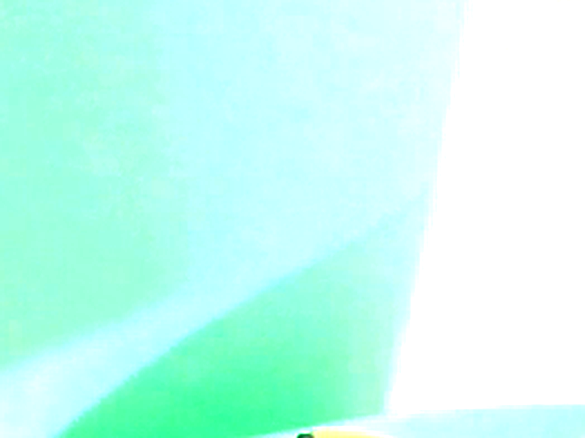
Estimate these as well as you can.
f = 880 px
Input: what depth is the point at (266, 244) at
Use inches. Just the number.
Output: 5.1
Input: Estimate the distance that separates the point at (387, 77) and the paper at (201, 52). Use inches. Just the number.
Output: 1.6
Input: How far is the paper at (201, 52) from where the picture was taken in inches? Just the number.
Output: 4.1
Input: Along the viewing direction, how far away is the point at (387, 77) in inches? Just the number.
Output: 5.4
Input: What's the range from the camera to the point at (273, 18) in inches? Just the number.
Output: 4.4
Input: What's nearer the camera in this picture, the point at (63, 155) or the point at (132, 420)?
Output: point at (63, 155)
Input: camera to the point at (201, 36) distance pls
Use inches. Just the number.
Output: 4.1
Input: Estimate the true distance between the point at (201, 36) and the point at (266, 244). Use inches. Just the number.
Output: 1.4
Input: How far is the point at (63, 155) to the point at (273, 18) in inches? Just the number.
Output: 1.3
